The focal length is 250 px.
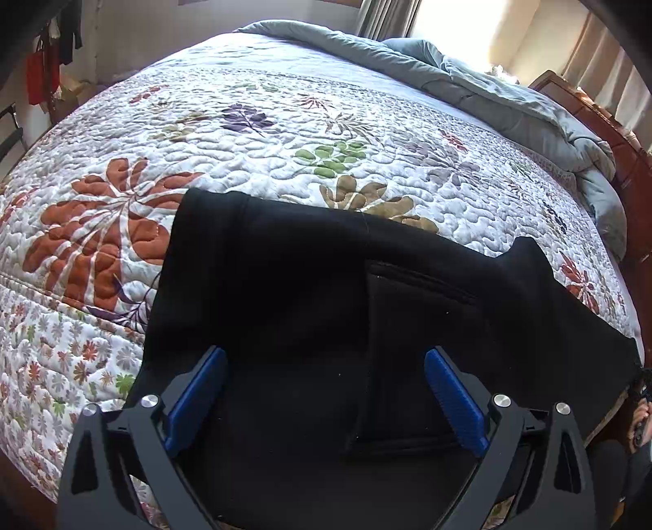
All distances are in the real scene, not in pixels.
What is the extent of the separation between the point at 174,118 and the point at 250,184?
0.187m

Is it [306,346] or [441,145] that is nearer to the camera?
[306,346]

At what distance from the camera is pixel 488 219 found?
24.8 cm

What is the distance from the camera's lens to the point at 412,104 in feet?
1.604

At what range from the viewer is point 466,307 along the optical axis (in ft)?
0.462

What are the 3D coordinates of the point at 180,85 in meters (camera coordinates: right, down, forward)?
(-0.274, -0.360, 0.304)

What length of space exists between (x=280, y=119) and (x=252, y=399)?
0.302m

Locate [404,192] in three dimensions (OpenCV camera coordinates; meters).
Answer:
(0.078, -0.084, 0.230)

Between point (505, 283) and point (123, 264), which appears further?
point (505, 283)

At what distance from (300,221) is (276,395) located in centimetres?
9.1

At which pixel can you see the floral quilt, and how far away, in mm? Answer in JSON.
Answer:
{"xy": [245, 135], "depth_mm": 227}

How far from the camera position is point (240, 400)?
4.39 inches

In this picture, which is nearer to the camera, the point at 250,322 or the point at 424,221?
the point at 250,322

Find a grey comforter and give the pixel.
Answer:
[509, 94]

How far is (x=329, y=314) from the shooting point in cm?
13.6

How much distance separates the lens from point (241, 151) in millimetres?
208

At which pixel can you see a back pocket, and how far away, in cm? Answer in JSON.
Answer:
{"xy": [420, 326], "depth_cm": 13.7}

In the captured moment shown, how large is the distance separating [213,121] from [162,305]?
0.779 ft

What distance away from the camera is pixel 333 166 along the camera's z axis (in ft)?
0.745

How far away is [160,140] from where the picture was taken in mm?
192
